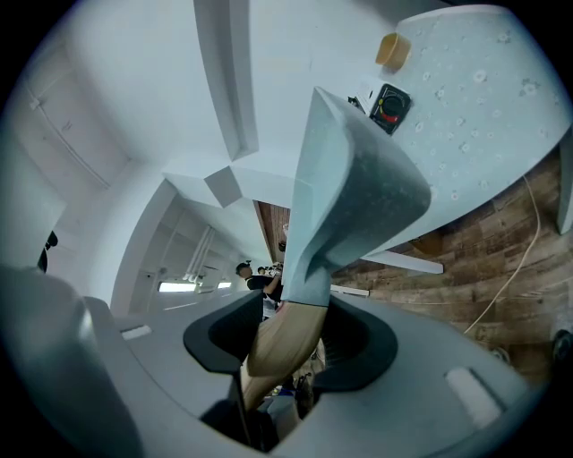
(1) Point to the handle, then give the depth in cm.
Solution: (282, 335), 7 cm
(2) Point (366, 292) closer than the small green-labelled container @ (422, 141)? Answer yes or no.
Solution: The camera can't see the small green-labelled container from here.
